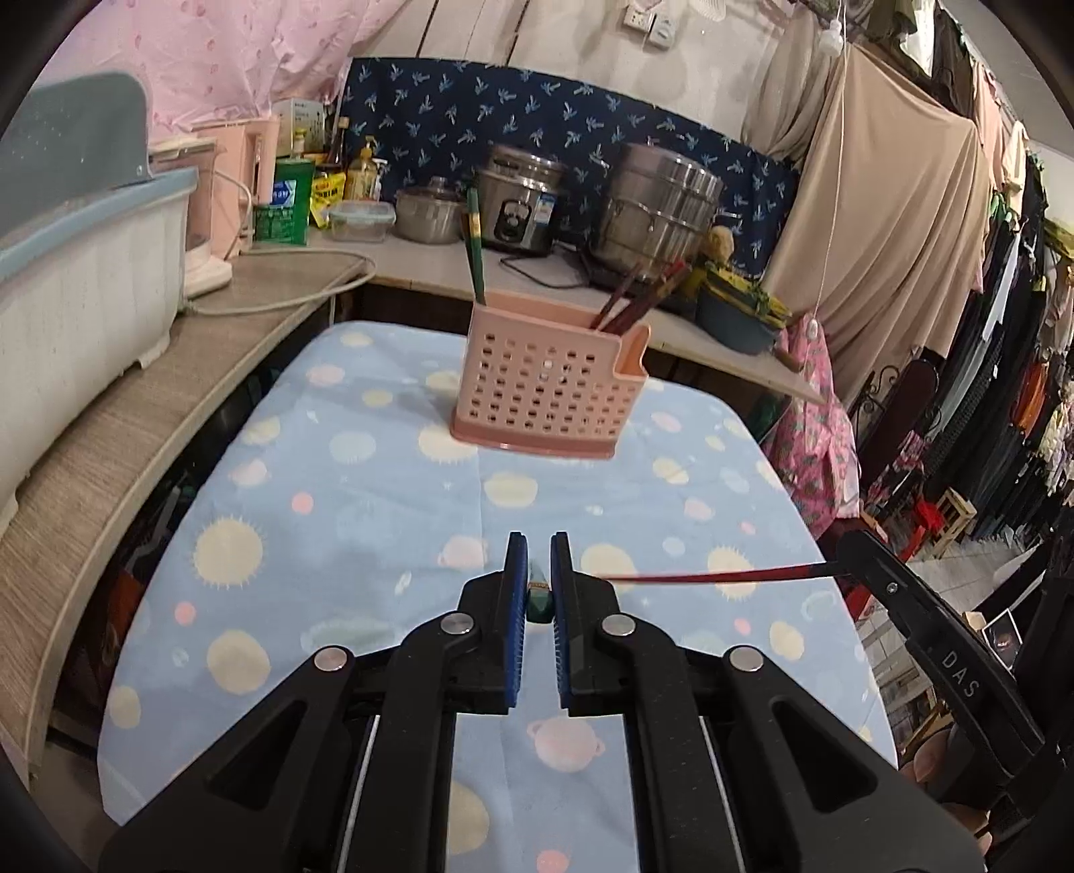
To pick up the pink perforated utensil holder, how wide is it across in cm?
18.3
depth from camera for the green chopstick @ <475, 246>
Answer in cm.
31.8
